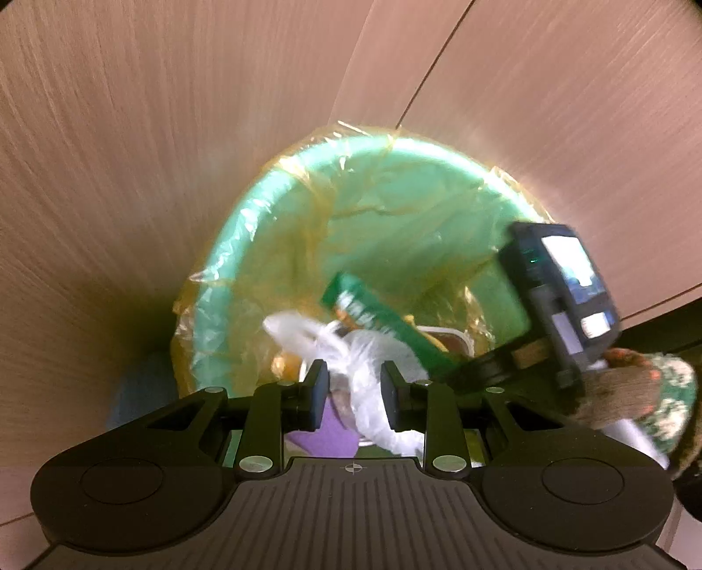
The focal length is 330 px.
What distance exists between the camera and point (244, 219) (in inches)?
6.95

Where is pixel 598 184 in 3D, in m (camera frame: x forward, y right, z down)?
(0.211, 0.212, -0.089)

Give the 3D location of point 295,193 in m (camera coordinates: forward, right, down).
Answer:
(0.200, -0.035, -0.061)

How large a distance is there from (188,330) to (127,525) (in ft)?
0.421

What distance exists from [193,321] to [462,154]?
242 millimetres

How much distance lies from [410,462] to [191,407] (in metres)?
0.061

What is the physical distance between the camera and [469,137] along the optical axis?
0.246 m

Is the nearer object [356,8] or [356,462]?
[356,462]

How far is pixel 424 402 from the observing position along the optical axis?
9.8 centimetres

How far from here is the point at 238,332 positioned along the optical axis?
0.181 m

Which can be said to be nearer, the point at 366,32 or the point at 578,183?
the point at 366,32

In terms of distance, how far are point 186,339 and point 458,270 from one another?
0.938 feet

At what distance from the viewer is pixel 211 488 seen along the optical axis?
5.0 cm

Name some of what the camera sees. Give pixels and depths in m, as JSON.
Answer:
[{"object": "green bin", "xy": [246, 228], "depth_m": 0.176}, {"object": "yellowish bag", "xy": [307, 176], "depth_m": 0.204}]

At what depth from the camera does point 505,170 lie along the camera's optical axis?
0.844ft

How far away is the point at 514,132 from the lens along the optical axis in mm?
221

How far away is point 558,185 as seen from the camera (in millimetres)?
237

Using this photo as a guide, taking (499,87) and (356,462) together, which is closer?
(356,462)
